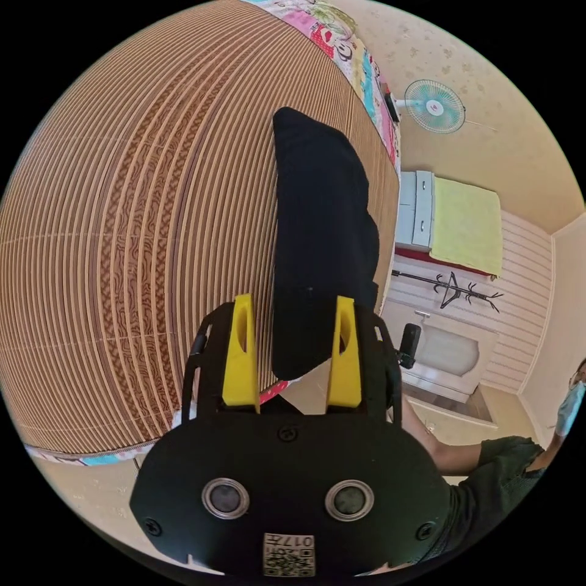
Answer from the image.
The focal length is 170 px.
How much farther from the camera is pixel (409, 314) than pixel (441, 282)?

Pixel (409, 314) is 0.39 m farther back.

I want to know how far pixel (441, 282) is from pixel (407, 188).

Just about 1.21 m.

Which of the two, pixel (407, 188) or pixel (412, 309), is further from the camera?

It's pixel (412, 309).

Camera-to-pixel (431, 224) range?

It's 1.45 m away.

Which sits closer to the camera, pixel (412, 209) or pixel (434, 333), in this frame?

pixel (412, 209)

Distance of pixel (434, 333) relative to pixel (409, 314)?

Close to 0.46 m.

